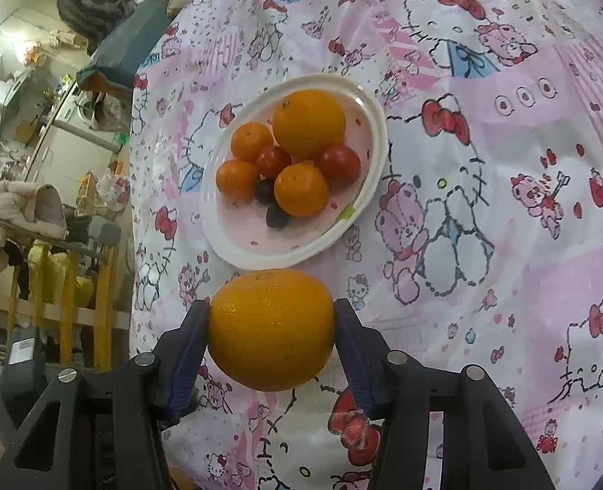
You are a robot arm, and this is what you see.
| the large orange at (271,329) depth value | 98 mm. |
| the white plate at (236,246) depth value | 242 mm. |
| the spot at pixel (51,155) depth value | 1560 mm. |
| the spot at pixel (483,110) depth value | 155 mm. |
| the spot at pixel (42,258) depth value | 1149 mm. |
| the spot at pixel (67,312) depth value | 1136 mm. |
